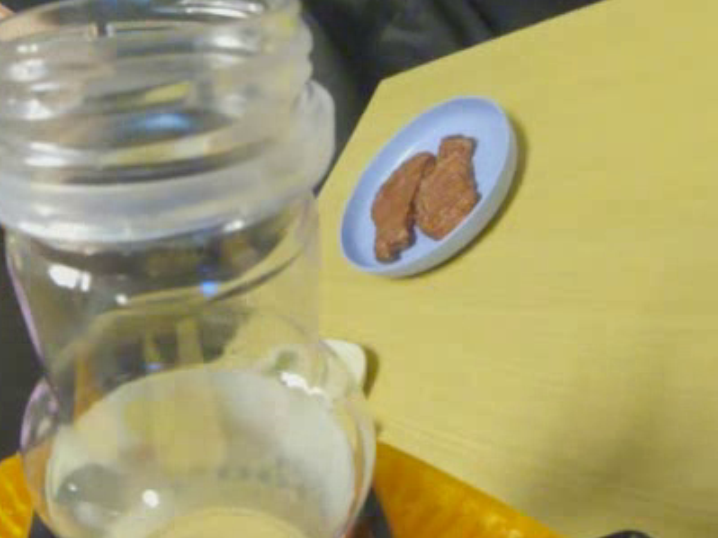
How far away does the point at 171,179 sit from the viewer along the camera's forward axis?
0.209 ft

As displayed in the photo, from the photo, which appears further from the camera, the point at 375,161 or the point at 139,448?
the point at 375,161

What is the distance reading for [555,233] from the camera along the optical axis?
40.1 centimetres

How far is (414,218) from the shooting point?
0.514 metres

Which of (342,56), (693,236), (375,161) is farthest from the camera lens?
(342,56)

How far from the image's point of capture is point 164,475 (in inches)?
3.55

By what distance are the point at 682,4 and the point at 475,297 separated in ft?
1.197

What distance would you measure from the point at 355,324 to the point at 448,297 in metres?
0.087

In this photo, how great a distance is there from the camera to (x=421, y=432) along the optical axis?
0.366 m

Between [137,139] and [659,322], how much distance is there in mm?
319

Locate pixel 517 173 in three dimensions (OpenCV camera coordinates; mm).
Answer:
(131, -84, 464)

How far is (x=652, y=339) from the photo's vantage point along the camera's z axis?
30.2cm

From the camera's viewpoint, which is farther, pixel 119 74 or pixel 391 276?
pixel 391 276

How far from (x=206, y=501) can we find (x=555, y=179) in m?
0.403

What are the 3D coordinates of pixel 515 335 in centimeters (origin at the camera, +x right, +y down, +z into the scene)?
(10.1, 5.0, 36.9)

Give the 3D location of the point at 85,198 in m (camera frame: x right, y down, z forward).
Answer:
(-0.031, -0.009, 0.062)

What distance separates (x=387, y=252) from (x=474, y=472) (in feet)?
0.749

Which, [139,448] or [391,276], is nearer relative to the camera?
[139,448]

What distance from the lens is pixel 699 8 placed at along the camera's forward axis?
0.413m

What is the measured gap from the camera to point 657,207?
13.85 inches

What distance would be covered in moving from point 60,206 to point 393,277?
43.2 centimetres

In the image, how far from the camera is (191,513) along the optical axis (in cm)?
9.1

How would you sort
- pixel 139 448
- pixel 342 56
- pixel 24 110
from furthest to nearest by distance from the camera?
pixel 342 56 → pixel 139 448 → pixel 24 110
